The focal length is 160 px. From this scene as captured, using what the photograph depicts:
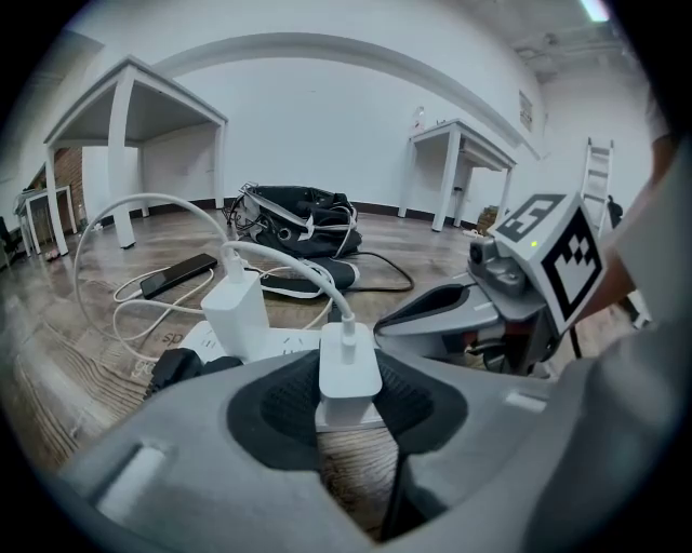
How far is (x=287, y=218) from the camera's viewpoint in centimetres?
35.2

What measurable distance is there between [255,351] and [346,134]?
1.540m

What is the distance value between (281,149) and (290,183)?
283 millimetres

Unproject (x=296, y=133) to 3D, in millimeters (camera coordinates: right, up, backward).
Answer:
(-385, 1100, -1022)

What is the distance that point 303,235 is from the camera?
364mm

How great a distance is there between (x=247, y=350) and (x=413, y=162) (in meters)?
1.708

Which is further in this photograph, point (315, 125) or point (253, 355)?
point (315, 125)

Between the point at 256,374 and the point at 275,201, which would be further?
the point at 275,201

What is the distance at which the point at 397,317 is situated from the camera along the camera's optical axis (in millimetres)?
152

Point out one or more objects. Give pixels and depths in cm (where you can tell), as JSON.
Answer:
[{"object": "white cable", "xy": [305, 271]}, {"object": "black bag", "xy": [297, 217], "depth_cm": 36.3}, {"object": "charger", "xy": [348, 373], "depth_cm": 8.0}, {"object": "phone", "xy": [178, 273]}]

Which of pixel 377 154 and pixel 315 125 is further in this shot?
pixel 377 154

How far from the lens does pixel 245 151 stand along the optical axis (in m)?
1.007

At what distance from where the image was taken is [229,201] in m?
1.152

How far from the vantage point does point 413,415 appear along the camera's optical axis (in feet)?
0.193

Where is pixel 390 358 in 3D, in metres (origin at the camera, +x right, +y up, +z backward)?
(0.024, -0.046, -0.080)

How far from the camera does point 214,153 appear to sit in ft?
3.024

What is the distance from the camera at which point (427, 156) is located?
124.9 cm

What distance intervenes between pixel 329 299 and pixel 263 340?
13.4 centimetres
